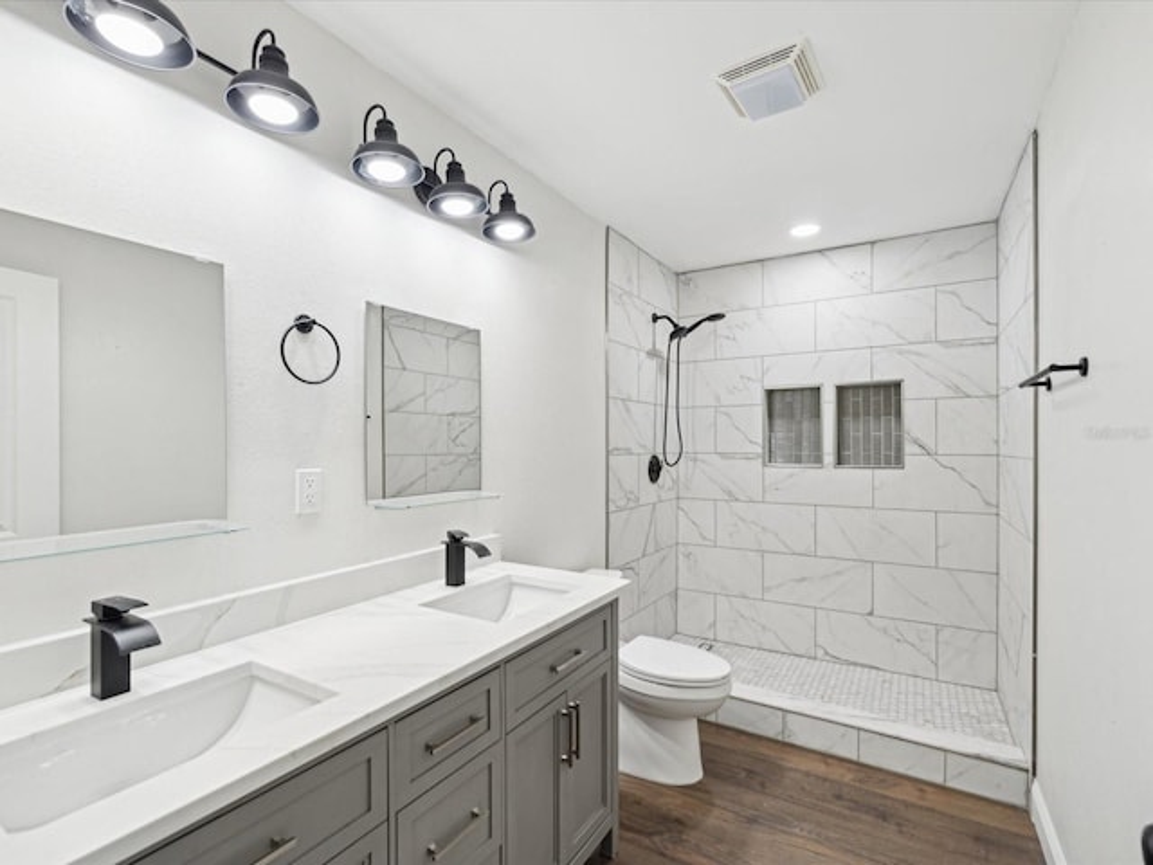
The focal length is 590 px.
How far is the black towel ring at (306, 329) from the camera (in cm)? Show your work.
Edges: (308, 314), (308, 385)
Physical span ≈ 19.4 cm
Span in the image = 385 - 314 = 71 px
Distance from the camera = focal length * physical span / span in the image = 590 * 19.4 / 71 = 161.2 cm
